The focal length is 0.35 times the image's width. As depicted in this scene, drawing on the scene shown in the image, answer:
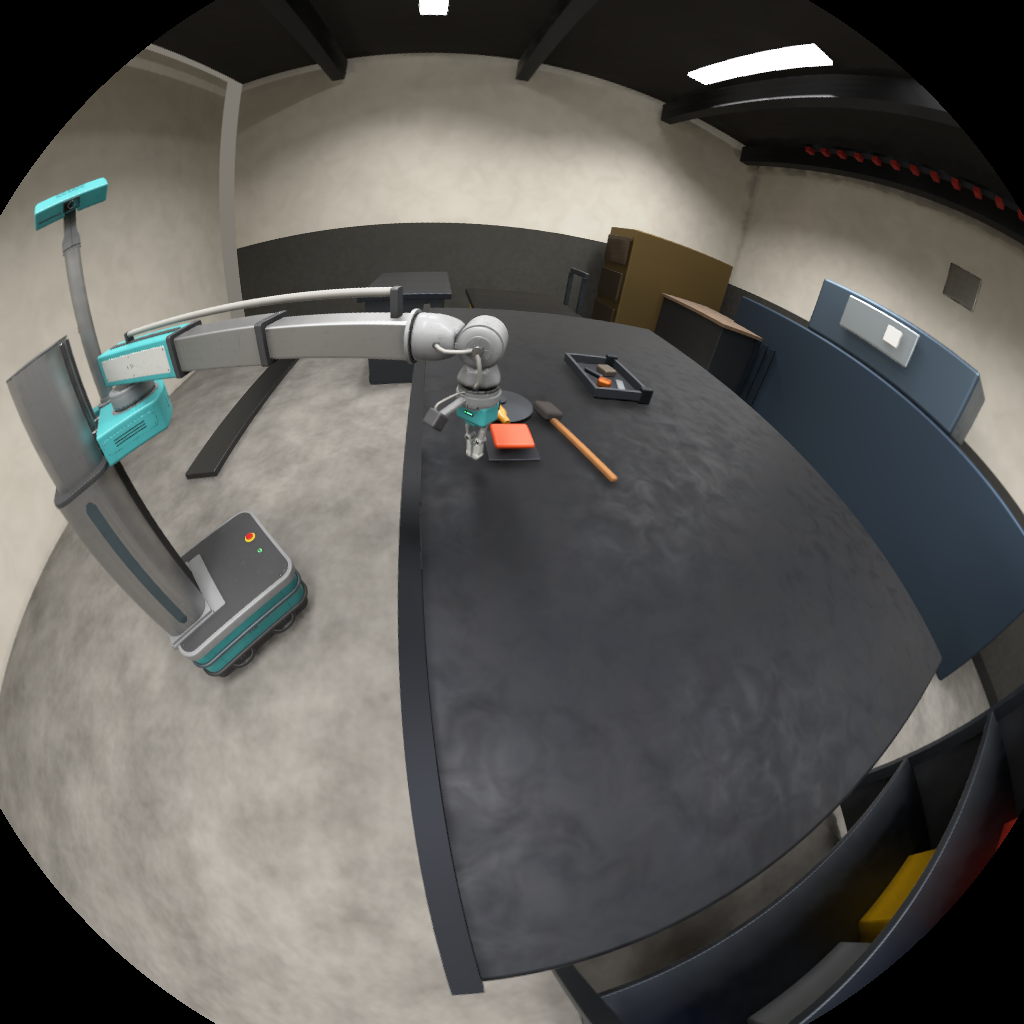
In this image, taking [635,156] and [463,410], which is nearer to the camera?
[463,410]

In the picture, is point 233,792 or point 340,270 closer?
point 233,792

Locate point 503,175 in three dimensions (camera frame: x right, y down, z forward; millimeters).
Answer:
(-106, -4196, 3041)

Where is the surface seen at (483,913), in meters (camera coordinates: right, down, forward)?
(-0.027, 0.375, 0.178)

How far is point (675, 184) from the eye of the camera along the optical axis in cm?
317.6

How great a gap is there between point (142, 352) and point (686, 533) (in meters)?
1.154

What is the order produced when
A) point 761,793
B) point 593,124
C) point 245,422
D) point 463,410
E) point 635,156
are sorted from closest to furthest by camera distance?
point 761,793 < point 463,410 < point 245,422 < point 593,124 < point 635,156

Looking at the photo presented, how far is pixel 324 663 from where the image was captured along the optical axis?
44.03 inches

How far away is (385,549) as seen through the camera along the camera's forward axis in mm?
1536

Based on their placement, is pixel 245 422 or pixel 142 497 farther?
pixel 245 422

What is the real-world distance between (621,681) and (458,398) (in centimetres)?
44.1

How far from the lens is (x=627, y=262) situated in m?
3.329

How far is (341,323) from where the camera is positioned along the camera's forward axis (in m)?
0.423

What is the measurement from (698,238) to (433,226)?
3.931 meters

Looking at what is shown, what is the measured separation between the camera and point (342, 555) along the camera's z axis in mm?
1477

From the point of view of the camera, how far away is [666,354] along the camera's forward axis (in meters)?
1.380

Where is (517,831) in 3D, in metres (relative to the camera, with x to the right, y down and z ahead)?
(0.005, 0.310, 0.248)

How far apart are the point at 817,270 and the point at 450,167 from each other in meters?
4.941

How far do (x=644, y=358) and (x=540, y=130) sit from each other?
4.350 meters

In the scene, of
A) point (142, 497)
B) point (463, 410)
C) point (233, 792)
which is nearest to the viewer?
point (463, 410)

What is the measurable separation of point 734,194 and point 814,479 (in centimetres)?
599.4

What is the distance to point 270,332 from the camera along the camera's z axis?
0.424 metres

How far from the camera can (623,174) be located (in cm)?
310.0
